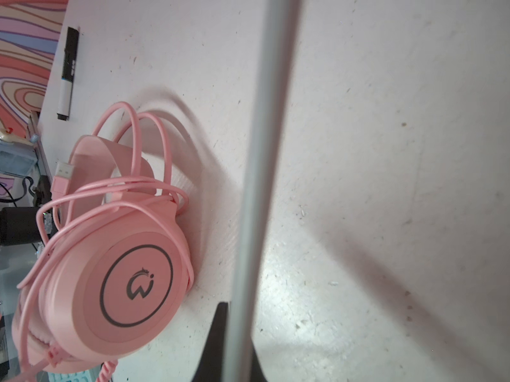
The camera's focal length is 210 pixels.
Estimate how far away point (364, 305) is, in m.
0.117
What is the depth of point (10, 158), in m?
0.452
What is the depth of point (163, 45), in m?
0.229
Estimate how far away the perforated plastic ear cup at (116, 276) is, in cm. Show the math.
Real size: about 8.4 cm
Endpoints: (94, 230), (148, 341)
Size in the image = sqrt((148 - 94)^2 + (341 - 230)^2) = 123 px
Depth = focal length * real size / size in the image = 210 * 8.4 / 123 = 14.3 cm
